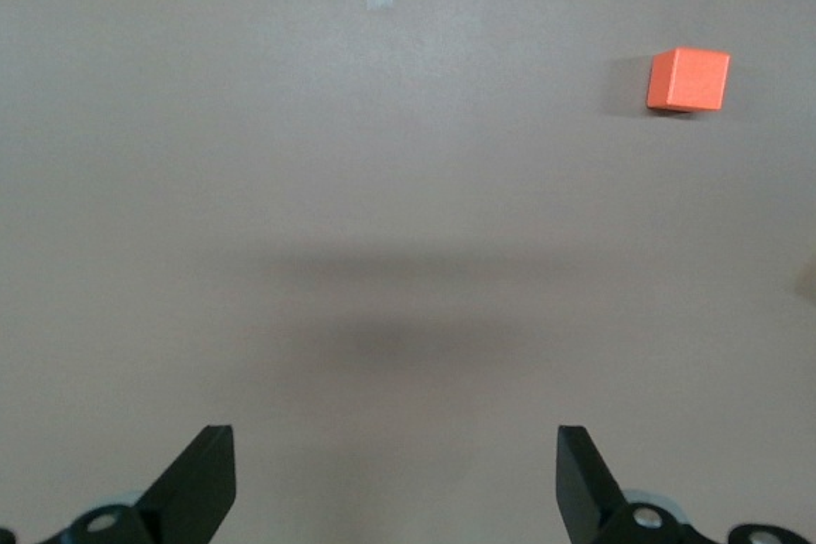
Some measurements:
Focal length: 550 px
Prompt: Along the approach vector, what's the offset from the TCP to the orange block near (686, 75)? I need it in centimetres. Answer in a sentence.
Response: Projected onto the approach axis, the distance from the fingertips to the orange block near (686, 75) comes to 32.9 centimetres.

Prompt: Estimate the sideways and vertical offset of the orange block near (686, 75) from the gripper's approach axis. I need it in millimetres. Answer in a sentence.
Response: In the tool frame, pointing the fingers straight at the orange block near (686, 75) calls for a shift of 233 millimetres to the right and 170 millimetres up.

